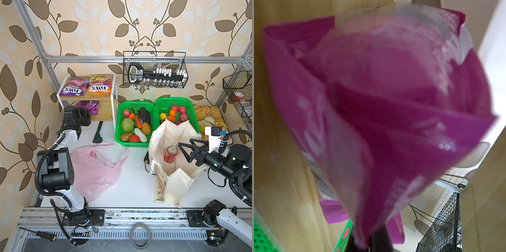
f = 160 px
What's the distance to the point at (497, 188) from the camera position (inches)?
Around 7.5 inches
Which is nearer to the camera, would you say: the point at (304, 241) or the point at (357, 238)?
The point at (357, 238)
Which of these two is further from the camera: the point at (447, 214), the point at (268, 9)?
The point at (447, 214)
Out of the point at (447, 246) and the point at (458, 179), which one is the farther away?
The point at (458, 179)
